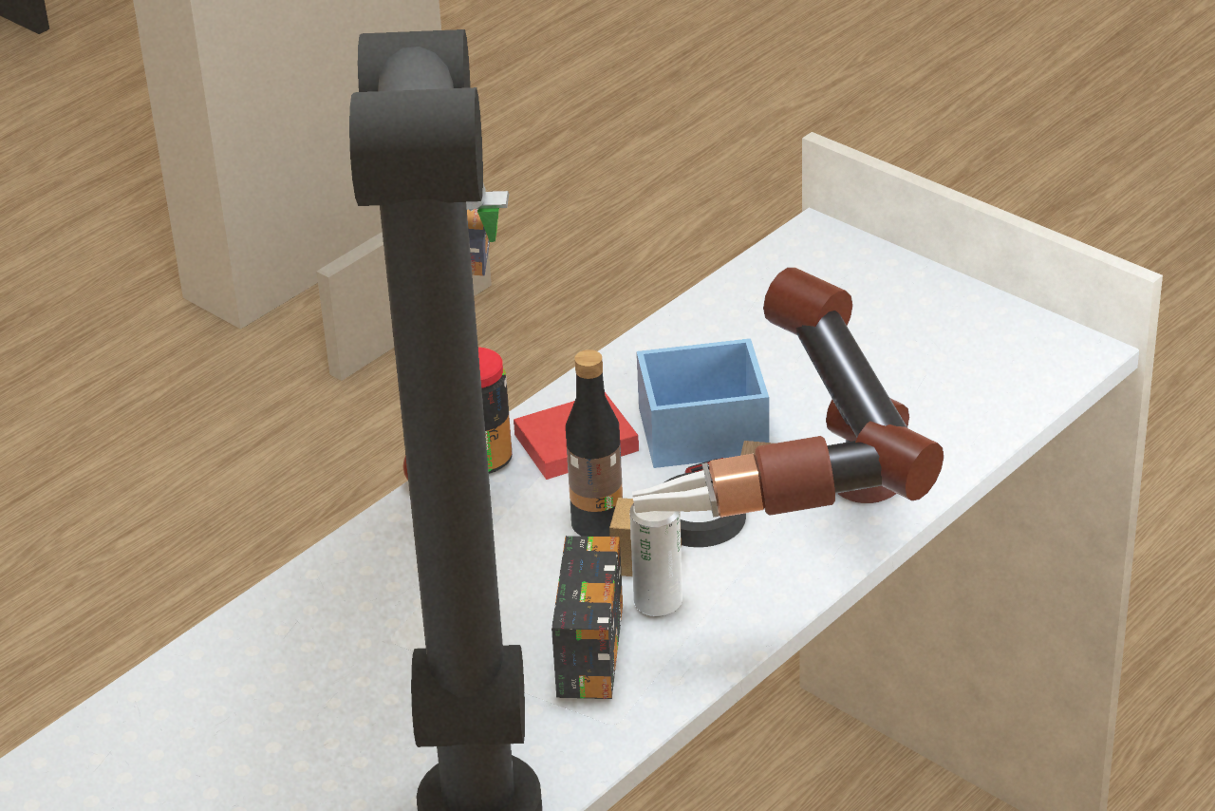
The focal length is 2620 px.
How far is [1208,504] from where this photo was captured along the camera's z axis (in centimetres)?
433.2

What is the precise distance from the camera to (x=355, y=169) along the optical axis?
2.139 meters

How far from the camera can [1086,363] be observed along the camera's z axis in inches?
125.44

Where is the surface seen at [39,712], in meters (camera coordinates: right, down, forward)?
(-0.877, 0.474, 4.047)

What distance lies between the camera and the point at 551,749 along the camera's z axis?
2.692m

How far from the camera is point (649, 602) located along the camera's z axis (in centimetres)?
283.3

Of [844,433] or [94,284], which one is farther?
[94,284]

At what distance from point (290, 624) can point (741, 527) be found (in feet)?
1.696

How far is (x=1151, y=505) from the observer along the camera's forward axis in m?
4.336

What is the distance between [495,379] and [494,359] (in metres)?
0.028

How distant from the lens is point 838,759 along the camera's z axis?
3896 mm

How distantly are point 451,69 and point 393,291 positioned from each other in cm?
37.4

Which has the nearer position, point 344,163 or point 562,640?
point 562,640

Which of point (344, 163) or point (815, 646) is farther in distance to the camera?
point (344, 163)

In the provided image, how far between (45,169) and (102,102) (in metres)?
0.275

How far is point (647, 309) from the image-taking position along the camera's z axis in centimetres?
484.8

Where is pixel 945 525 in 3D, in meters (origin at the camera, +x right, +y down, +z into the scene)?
(0.386, 0.137, 2.990)

